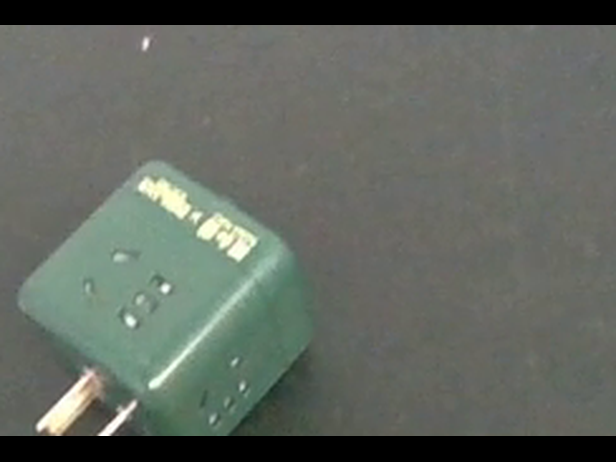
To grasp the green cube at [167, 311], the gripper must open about 71mm.
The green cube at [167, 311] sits 252mm from the camera.
